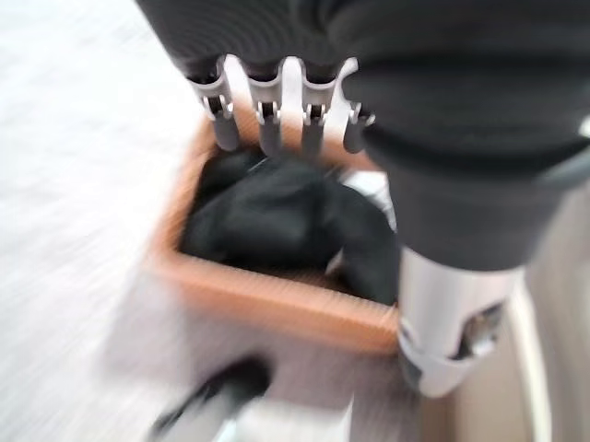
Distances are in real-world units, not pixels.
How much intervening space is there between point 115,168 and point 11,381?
0.399 metres

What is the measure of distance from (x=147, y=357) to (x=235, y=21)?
52.6cm

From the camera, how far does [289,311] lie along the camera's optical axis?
37.8cm

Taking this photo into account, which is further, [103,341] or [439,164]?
[103,341]

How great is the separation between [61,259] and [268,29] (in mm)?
597

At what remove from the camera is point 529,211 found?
0.062 meters

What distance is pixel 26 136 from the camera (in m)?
0.569

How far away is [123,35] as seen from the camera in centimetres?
76.8

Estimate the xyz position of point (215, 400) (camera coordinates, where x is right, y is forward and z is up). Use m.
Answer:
(-0.130, 0.429, -0.246)

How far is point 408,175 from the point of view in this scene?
6.4cm

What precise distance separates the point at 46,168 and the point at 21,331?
0.312m

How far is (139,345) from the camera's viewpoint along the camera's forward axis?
0.469 m

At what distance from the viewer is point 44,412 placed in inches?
15.90

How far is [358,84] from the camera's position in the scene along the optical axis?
63 millimetres

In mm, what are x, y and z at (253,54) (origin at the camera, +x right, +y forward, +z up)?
(-13, 78, 50)

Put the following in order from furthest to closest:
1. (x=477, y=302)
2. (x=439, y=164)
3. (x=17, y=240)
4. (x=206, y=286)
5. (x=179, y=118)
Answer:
(x=179, y=118) → (x=17, y=240) → (x=206, y=286) → (x=477, y=302) → (x=439, y=164)

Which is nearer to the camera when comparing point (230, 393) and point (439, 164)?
point (439, 164)
